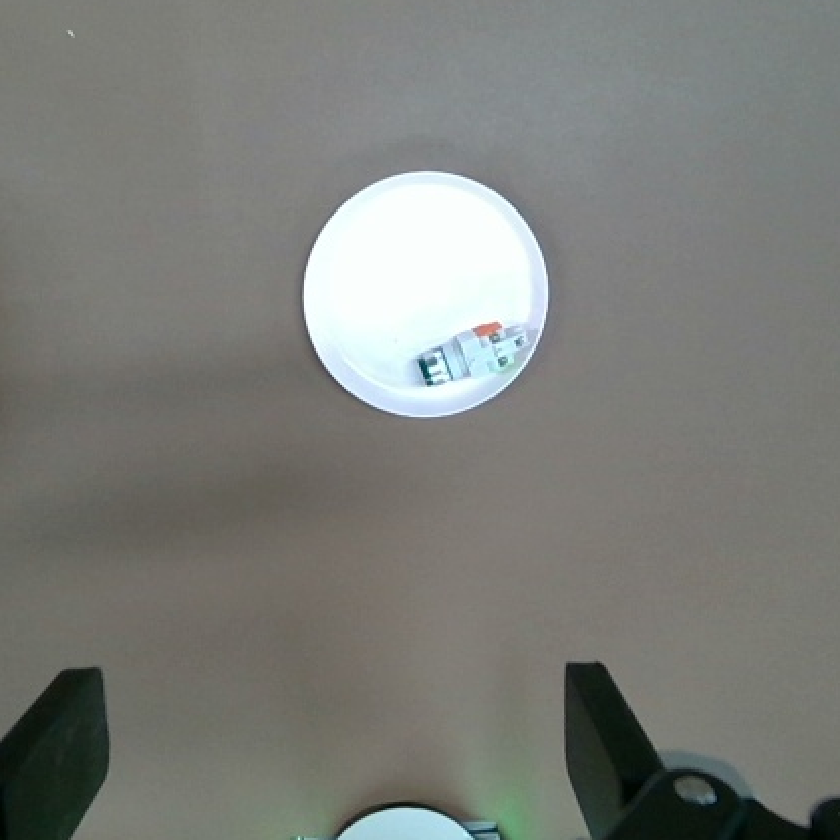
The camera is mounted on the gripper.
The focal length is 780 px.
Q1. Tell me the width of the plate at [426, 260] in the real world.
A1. 7 inches.

